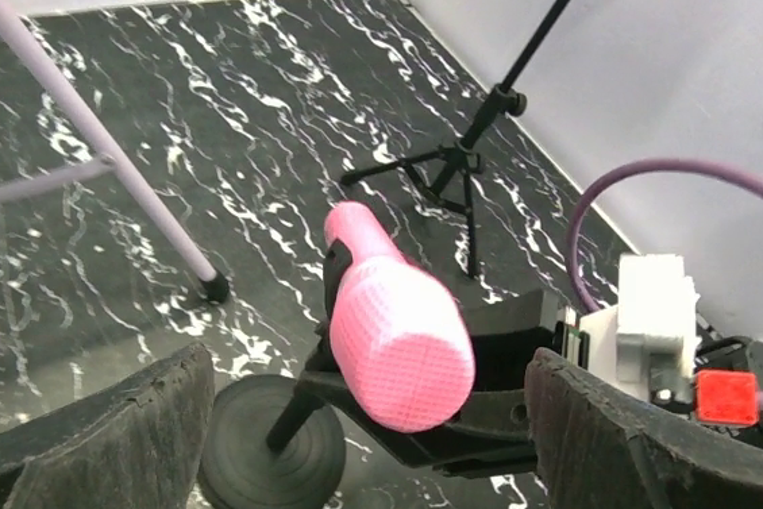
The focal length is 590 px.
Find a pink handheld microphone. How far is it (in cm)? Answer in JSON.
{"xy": [401, 340], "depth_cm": 16.5}
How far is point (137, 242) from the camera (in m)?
0.488
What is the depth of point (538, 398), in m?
0.138
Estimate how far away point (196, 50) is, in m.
0.646
